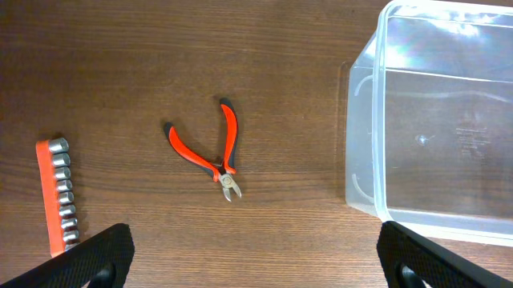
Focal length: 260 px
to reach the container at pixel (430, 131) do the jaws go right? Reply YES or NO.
YES
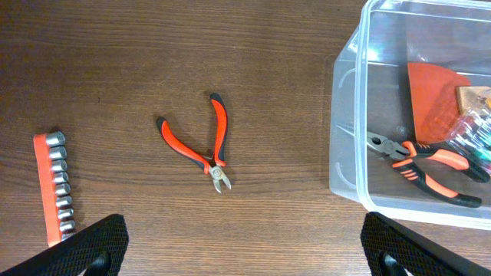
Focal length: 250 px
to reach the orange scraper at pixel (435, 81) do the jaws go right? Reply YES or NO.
YES
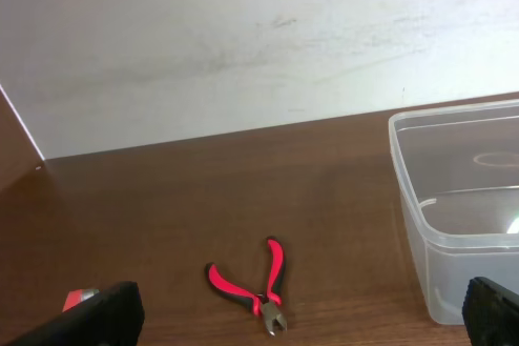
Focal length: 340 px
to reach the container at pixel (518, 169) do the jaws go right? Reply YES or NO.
YES
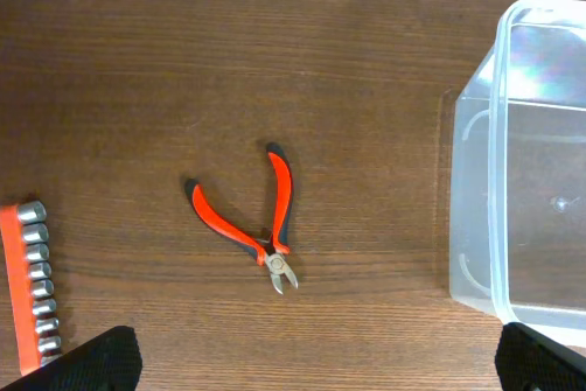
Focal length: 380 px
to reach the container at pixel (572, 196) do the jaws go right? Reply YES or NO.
YES
